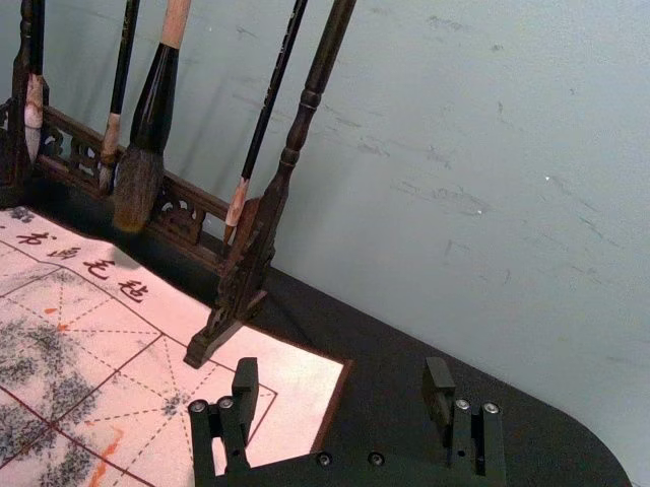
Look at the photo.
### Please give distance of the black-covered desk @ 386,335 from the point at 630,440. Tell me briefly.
Roughly 27.2 cm in a straight line.

